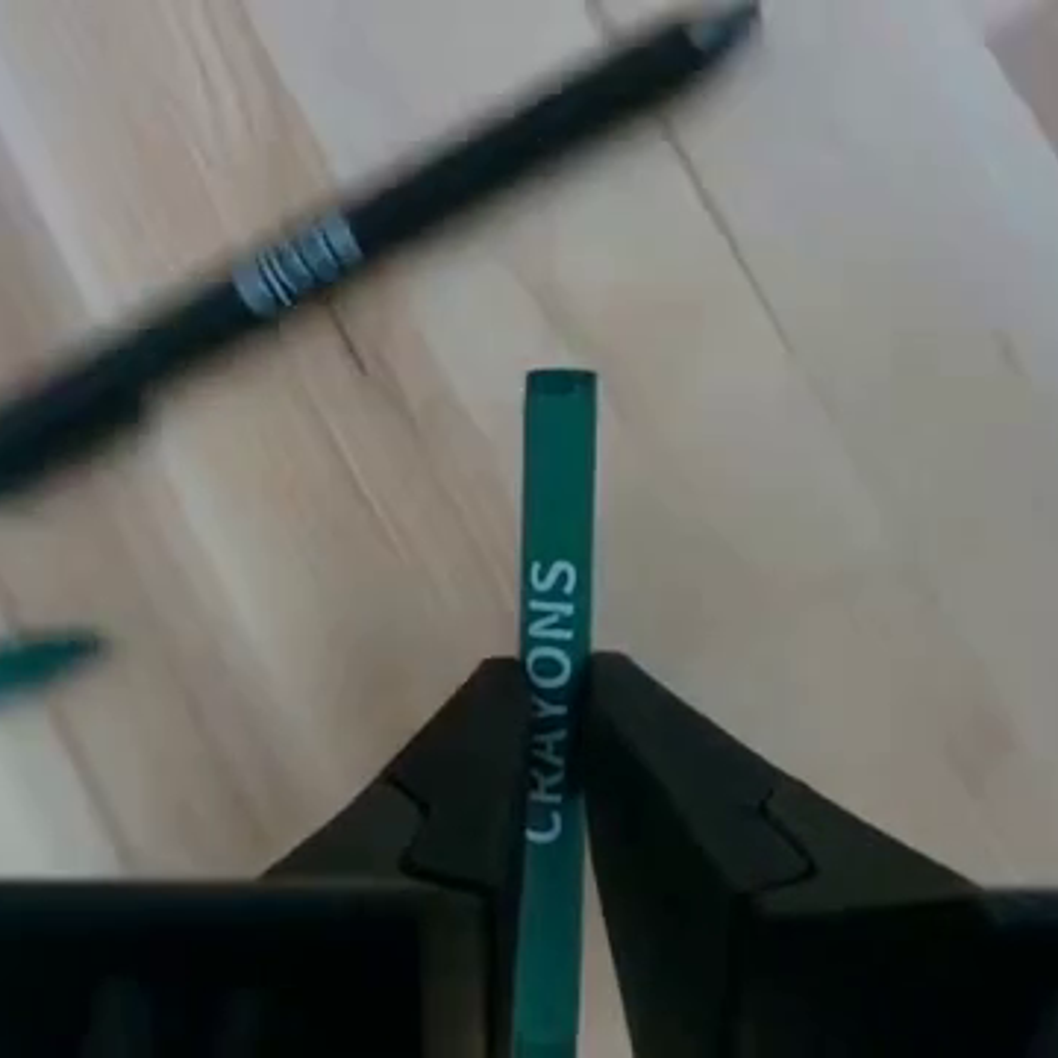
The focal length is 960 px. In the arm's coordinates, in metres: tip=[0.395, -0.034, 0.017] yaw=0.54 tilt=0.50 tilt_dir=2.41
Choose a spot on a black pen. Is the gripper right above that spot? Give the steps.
Black pen: pixel (324, 248)
Where the gripper would land: (575, 697)
Error right in the picture ~ -0.034 m
Error up in the picture ~ 0.064 m
Picture right, in the arm's axes = (cos(yaw), sin(yaw)) = (cos(0.54), sin(0.54)) = (0.858, 0.514)
Picture up, in the arm's axes = (-sin(yaw), cos(yaw)) = (-0.514, 0.858)
Move = error right * picture right + error up * picture up = -0.034 * (0.858, 0.514) + 0.064 * (-0.514, 0.858) = (-0.062, 0.037) m
Target = tip + move = (0.395, -0.034) + (-0.062, 0.037) = (0.333, 0.003) m
Length of the move = sqrt((-0.062)**2 + 0.037**2) = 0.072 m
Lined up (within 0.02 m)? 0.072 >= 0.02, so no
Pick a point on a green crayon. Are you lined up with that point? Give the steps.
Green crayon: pixel (556, 530)
Where the gripper would land: (575, 697)
Error right in the picture ~ 0.001 m
Error up in the picture ~ 0.019 m
Picture right, in the arm's axes = (cos(yaw), sin(yaw)) = (cos(0.54), sin(0.54)) = (0.858, 0.514)
Picture up, in the arm's axes = (-sin(yaw), cos(yaw)) = (-0.514, 0.858)
Move = error right * picture right + error up * picture up = 0.001 * (0.858, 0.514) + 0.019 * (-0.514, 0.858) = (-0.009, 0.017) m
Target = tip + move = (0.395, -0.034) + (-0.009, 0.017) = (0.386, -0.017) m
Length of the move = sqrt((-0.009)**2 + 0.017**2) = 0.019 m
Lined up (within 0.02 m)? 0.019 < 0.02, so yes
